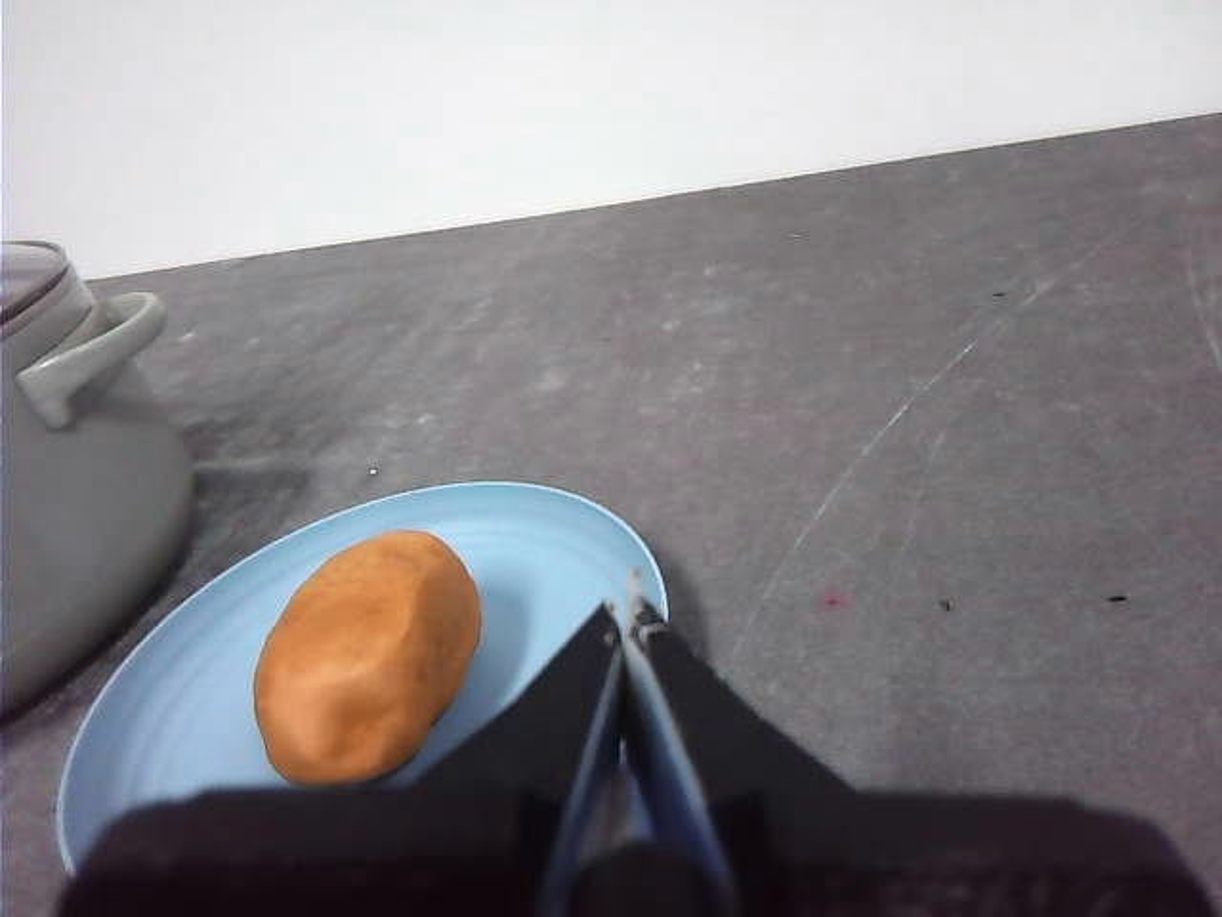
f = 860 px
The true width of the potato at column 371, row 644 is 5.7 cm.
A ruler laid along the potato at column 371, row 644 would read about 8.4 cm.
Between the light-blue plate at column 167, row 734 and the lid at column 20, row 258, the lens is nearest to the light-blue plate.
